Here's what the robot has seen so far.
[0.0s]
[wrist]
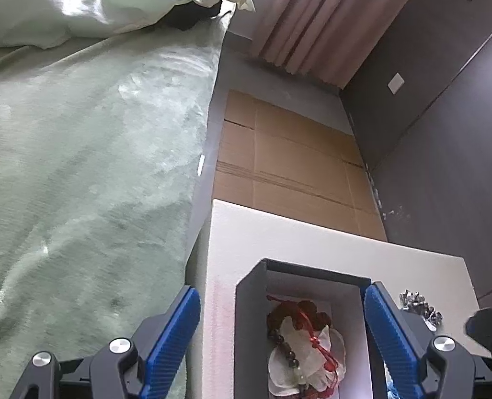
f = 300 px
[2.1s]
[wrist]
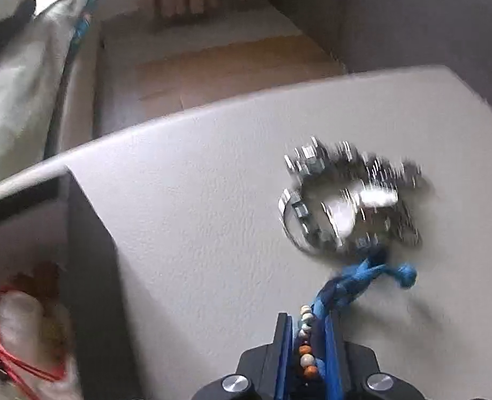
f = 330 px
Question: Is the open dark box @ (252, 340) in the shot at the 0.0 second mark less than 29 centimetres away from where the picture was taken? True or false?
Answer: True

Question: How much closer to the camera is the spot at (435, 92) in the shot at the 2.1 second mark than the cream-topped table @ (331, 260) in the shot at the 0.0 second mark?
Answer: 6.8 centimetres

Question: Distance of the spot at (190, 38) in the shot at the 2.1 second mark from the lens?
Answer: 128.5 centimetres

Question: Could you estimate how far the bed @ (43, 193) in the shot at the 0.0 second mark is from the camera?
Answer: 22.9 centimetres

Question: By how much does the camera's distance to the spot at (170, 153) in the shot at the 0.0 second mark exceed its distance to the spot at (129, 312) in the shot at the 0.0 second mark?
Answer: 11.9 centimetres

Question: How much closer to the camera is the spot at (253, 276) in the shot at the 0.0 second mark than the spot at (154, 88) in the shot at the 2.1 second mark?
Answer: 84.7 centimetres

